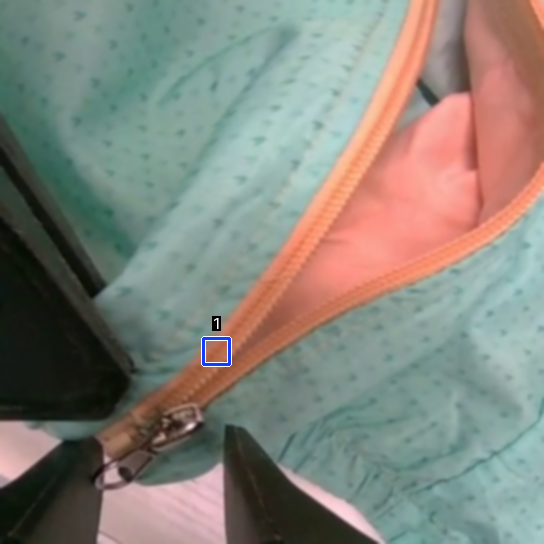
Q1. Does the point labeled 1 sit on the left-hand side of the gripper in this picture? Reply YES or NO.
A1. NO

